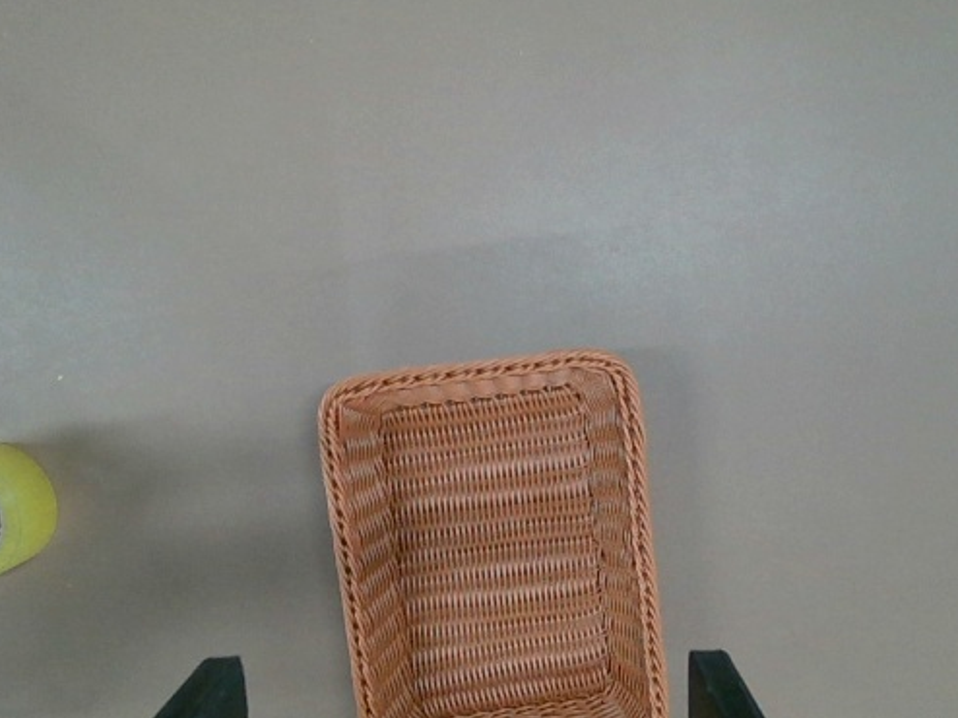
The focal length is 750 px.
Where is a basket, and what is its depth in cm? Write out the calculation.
Position in the image: (485, 482)
Endpoints: (343, 591), (651, 555)
Size in pixels = √((651 - 343)² + (591 - 555)²) = 310 px
Real size ≈ 23.6 cm
Depth = focal length × real size / size in pixels = 750 × 23.6 / 310 = 57.1 cm
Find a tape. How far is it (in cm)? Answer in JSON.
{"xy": [20, 488], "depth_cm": 60.5}
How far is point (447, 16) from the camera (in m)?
0.583
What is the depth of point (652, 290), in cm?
60.7
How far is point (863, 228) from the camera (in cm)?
59.9
